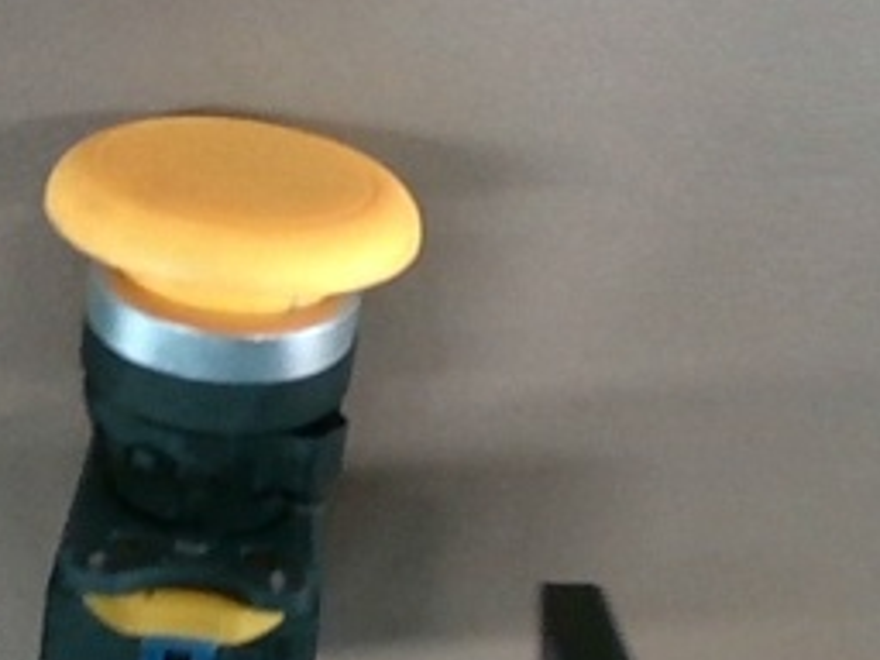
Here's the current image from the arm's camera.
Which half of the picture (right or left) would you mask so that the yellow-capped button seen at column 235, row 214 disappears?
A. left
B. right
=> A. left
Which half of the photo could be discarded by mistake without losing the yellow-capped button seen at column 235, row 214, right or left?
A. left
B. right
=> B. right
